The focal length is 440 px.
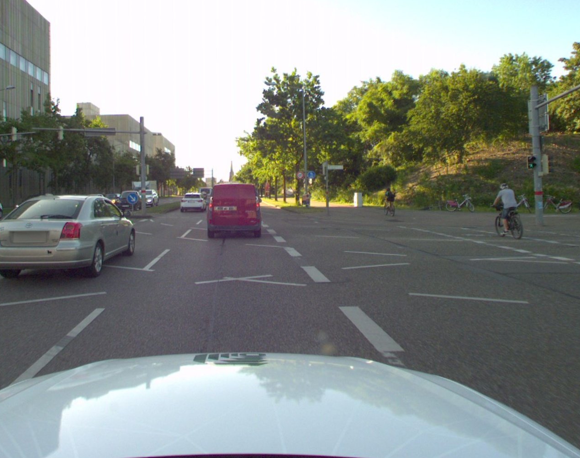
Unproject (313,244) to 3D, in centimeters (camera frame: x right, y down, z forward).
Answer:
(53, 40, 1221)

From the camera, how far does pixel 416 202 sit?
114 feet

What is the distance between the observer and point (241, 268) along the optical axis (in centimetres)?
853

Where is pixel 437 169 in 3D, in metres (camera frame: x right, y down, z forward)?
(12.27, -5.18, 39.95)

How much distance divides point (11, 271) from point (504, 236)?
46.2 feet

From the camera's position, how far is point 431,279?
7.68m

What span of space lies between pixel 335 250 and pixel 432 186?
26155mm

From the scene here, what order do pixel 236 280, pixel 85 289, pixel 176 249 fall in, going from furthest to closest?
pixel 176 249 > pixel 236 280 > pixel 85 289

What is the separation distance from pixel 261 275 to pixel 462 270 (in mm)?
3568

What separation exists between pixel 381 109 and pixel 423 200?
1972 centimetres

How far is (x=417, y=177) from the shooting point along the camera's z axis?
135ft

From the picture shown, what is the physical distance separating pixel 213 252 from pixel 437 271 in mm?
4922

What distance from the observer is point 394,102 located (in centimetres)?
5051

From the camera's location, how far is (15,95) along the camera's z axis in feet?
162

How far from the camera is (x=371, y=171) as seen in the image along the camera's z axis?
45.2 m

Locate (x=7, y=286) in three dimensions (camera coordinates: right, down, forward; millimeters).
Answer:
(-4452, 911, 6508)

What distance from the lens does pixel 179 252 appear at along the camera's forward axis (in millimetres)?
10628

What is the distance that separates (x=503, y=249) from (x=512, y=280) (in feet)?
14.3

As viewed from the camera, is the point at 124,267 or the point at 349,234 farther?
the point at 349,234

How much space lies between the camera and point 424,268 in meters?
8.67

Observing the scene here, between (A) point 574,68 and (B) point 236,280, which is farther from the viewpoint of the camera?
(A) point 574,68

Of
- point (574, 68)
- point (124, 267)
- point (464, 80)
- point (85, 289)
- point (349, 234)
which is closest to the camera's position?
point (85, 289)
